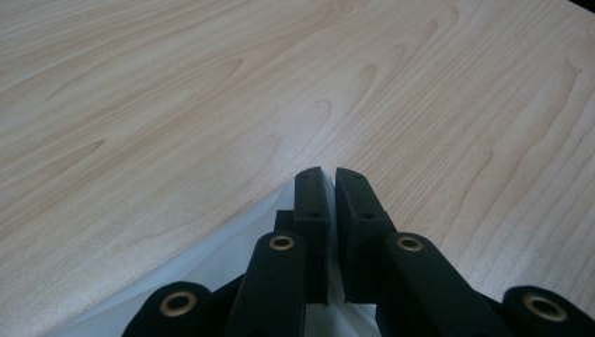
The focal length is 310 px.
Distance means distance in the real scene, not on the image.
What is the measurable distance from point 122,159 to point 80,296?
67 millimetres

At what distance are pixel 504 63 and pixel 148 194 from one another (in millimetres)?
262

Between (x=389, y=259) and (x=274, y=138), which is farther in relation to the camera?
(x=274, y=138)

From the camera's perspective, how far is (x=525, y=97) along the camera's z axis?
213 mm

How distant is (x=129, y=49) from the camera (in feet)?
0.656

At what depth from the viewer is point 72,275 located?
0.129m

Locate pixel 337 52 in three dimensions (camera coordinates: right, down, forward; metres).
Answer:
(0.028, -0.083, 0.218)

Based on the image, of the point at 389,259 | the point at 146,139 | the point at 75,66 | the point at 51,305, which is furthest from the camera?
the point at 75,66

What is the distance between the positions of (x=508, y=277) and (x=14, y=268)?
22.4 cm

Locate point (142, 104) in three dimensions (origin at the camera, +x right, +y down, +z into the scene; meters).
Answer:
(-0.091, -0.038, 0.178)

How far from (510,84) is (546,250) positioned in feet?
0.403

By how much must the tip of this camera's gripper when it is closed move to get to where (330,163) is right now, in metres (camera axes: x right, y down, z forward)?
(0.009, -0.010, 0.057)

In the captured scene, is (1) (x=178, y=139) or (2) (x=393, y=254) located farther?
(1) (x=178, y=139)

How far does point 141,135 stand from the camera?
0.168 metres

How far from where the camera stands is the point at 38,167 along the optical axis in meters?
0.153

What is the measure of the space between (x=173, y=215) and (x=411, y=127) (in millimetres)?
146

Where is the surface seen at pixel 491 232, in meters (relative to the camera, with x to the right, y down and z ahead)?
(0.102, 0.033, 0.158)

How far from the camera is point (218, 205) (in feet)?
0.497

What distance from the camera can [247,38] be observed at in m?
0.216

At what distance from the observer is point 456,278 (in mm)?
58

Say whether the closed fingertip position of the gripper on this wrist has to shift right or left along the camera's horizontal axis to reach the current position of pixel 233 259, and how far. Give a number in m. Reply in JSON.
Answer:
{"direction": "left", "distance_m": 0.036}

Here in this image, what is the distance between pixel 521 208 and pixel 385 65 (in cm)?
12.4

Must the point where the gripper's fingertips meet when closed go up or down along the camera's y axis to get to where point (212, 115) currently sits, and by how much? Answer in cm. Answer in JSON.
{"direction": "up", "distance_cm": 3.9}

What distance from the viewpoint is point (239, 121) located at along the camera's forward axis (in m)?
0.179

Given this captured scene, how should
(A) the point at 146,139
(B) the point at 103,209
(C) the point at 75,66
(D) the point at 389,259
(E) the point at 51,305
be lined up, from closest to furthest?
(D) the point at 389,259
(E) the point at 51,305
(B) the point at 103,209
(A) the point at 146,139
(C) the point at 75,66

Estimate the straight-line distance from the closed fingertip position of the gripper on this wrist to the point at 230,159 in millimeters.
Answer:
70

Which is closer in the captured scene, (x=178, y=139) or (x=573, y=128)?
(x=178, y=139)
